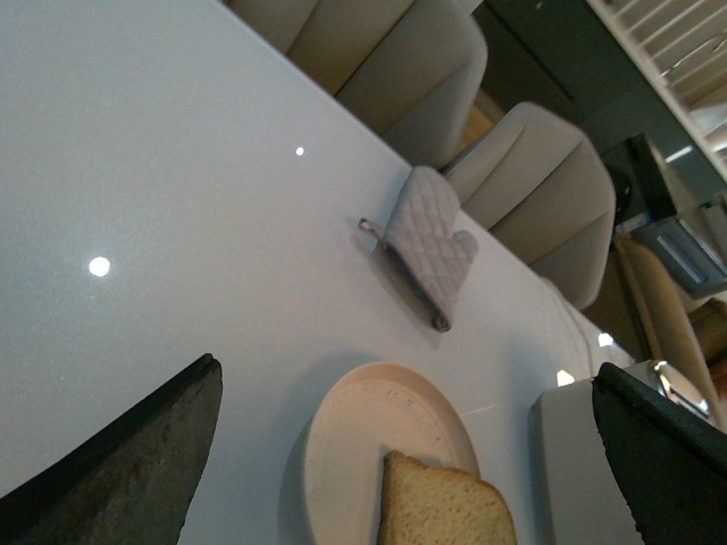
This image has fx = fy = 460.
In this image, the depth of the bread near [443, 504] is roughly 407 mm.
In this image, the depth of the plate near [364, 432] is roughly 424 mm.
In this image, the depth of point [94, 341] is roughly 322 mm.
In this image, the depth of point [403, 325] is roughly 543 mm.
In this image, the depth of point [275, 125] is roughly 579 mm.
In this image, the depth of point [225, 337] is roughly 389 mm.
